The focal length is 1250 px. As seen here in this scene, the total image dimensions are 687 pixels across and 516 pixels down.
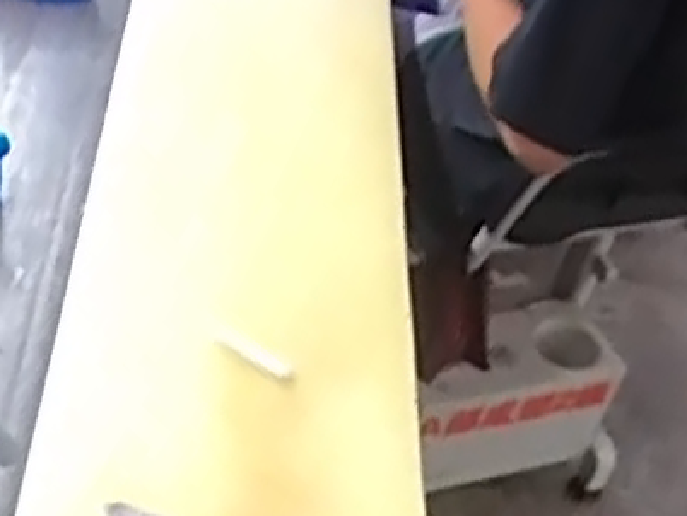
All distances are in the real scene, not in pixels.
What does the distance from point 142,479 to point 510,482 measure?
3.674 feet

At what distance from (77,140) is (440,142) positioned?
399 millimetres

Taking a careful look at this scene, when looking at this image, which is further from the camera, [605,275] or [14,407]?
[605,275]

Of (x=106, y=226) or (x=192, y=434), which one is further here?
(x=106, y=226)

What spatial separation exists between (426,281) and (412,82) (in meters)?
0.246

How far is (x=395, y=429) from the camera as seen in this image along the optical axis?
90.9 centimetres

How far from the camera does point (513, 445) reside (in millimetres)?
1935

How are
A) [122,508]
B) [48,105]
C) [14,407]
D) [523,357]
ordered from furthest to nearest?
[523,357] → [48,105] → [14,407] → [122,508]

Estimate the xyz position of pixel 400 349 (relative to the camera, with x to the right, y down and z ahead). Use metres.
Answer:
(0.043, 0.069, 0.956)

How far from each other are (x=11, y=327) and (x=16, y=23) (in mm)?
473

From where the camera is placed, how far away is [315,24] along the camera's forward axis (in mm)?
1282

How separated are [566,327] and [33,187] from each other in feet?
3.174

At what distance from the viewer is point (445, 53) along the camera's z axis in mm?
1252

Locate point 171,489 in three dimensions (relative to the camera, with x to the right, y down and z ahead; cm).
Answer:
(-11.6, 15.7, 84.5)

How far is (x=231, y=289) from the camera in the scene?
37.78 inches

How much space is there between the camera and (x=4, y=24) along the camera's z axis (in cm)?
132.9

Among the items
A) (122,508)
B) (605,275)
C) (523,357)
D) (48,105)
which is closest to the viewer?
(122,508)

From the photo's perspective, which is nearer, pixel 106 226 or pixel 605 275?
pixel 106 226

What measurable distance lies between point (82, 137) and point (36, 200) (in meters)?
0.080

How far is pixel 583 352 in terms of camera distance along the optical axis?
181.6cm

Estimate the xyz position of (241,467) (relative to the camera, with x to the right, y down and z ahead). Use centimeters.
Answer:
(-7.1, 14.6, 87.3)

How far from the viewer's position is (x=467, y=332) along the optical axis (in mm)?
1536

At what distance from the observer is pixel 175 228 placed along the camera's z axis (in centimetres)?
100.9
